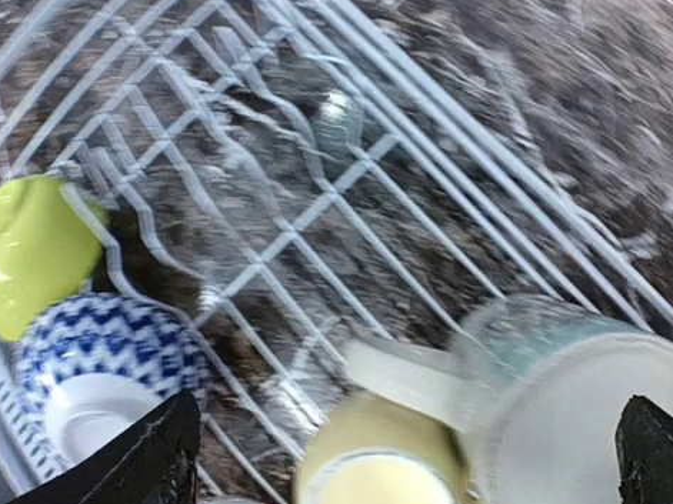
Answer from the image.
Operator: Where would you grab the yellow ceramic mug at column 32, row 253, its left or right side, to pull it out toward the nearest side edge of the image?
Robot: Left.
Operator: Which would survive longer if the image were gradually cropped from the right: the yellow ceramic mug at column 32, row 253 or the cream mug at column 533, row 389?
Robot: The yellow ceramic mug.
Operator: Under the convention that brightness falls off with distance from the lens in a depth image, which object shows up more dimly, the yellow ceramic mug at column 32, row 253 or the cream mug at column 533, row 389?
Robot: The yellow ceramic mug.
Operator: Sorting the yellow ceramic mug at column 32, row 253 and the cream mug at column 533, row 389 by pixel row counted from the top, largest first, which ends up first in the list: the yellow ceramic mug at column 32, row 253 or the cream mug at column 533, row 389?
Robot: The cream mug.
